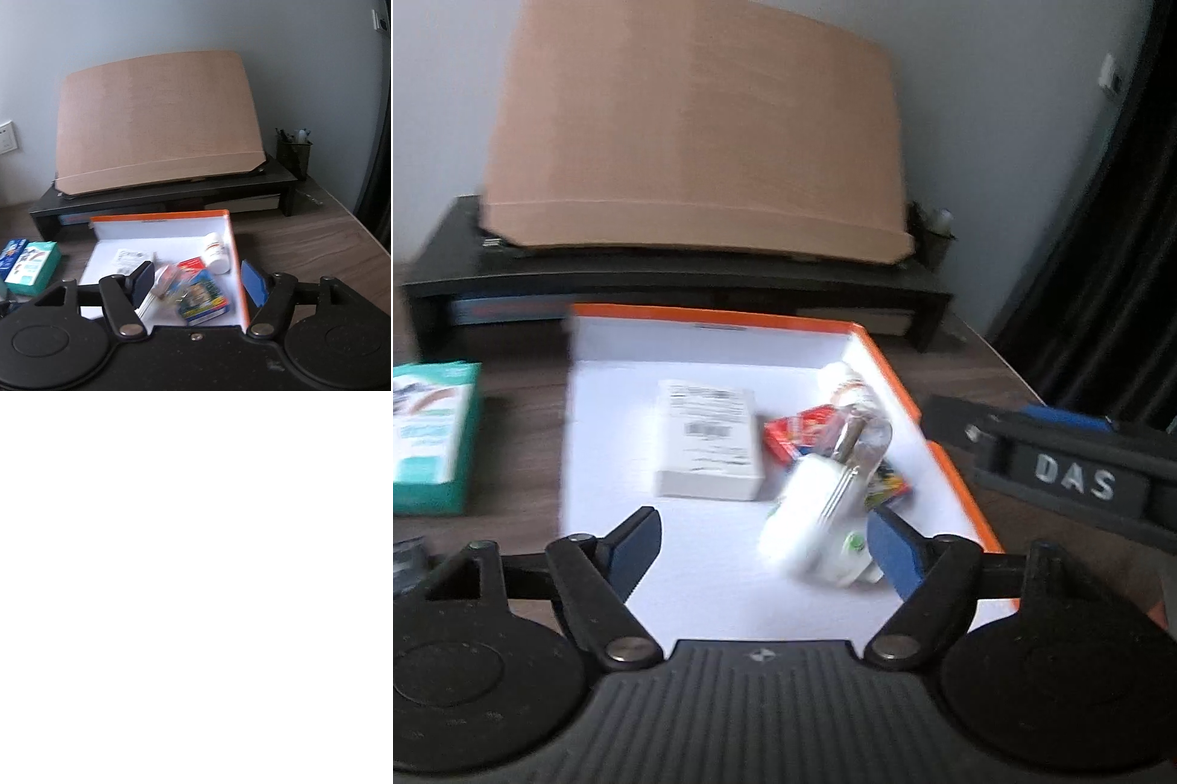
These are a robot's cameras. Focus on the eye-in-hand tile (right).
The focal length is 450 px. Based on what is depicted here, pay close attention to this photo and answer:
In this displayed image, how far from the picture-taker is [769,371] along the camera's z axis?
36.8 cm

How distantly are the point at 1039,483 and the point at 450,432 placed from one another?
271 mm

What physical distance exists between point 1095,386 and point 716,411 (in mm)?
736

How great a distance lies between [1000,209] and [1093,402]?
0.392m

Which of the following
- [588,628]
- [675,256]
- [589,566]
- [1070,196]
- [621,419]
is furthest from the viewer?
[1070,196]

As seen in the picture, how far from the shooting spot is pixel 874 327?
0.464m

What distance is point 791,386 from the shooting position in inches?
14.18

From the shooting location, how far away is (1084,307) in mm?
690

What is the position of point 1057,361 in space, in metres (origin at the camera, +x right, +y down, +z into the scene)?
(0.515, -0.063, 0.740)

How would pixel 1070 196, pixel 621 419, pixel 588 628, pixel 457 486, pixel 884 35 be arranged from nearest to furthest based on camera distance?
pixel 588 628
pixel 457 486
pixel 621 419
pixel 884 35
pixel 1070 196

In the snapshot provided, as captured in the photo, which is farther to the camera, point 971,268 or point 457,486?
point 971,268

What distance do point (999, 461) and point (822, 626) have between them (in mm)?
143

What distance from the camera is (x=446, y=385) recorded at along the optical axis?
0.726 feet

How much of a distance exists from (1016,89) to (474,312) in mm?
789

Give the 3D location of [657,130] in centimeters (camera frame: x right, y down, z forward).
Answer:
(-10.0, -21.4, 31.1)

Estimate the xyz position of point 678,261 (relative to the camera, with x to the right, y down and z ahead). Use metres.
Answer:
(-0.078, -0.097, 0.318)

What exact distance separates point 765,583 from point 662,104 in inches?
14.27

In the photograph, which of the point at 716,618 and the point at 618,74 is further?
the point at 618,74

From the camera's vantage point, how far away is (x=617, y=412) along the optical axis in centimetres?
28.7

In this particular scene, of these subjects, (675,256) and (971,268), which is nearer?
(675,256)

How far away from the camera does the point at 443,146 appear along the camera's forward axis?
312 mm

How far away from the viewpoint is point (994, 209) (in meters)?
0.684

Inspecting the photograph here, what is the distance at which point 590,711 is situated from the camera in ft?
0.137
